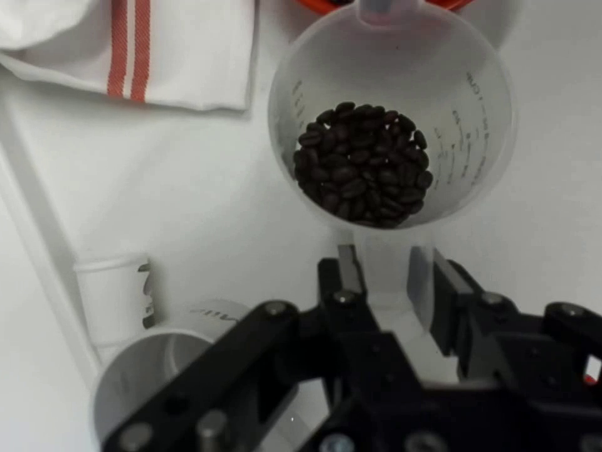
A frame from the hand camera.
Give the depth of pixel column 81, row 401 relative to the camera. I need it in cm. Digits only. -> 31.4
